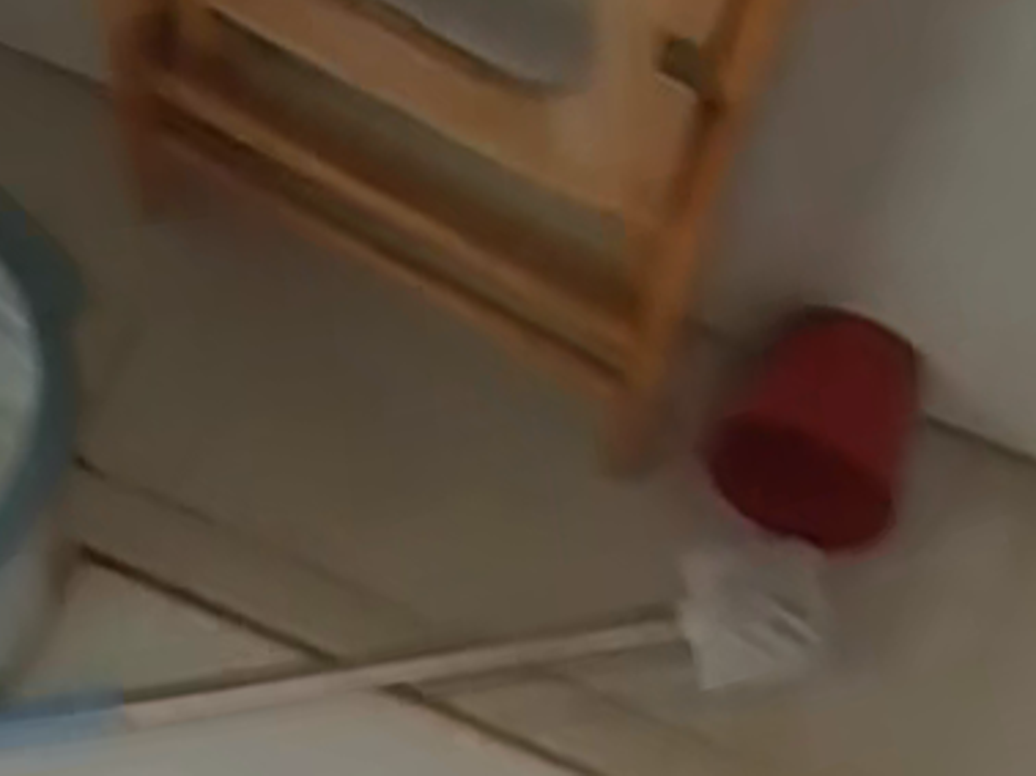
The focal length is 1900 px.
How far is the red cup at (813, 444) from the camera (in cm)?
124.3
